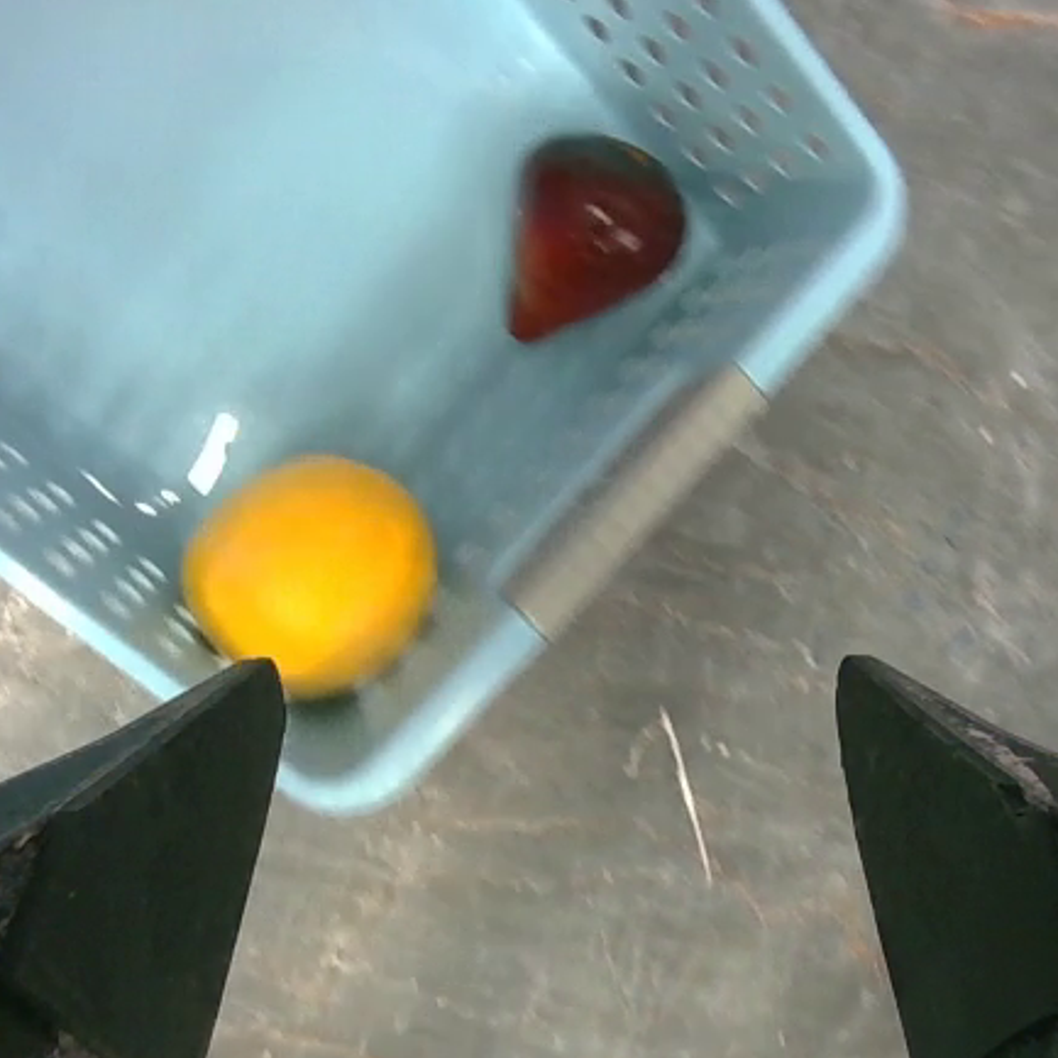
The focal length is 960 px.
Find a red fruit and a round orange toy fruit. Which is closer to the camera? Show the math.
Red fruit: pixel (599, 233), depth ≈ 25.3 cm
Round orange toy fruit: pixel (313, 568), depth ≈ 22.5 cm
Comparison: 22.5 < 25.3
Closer: round orange toy fruit
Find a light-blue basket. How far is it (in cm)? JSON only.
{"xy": [133, 238], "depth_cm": 26.0}
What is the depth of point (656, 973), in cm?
34.3
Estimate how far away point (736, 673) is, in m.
0.335
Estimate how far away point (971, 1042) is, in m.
0.100
